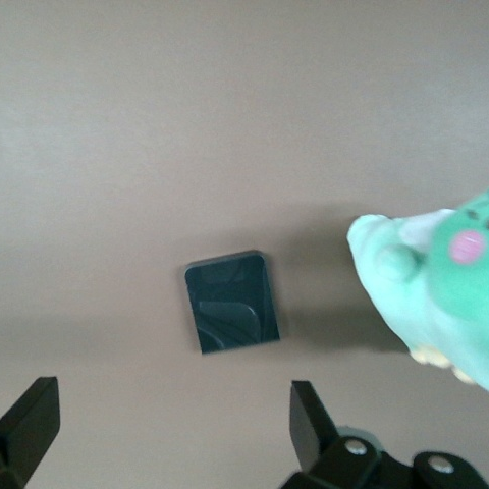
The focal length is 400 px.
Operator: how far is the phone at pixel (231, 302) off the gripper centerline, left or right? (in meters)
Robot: right: 0.037
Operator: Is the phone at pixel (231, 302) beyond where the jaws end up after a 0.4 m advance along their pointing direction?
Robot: Nope.
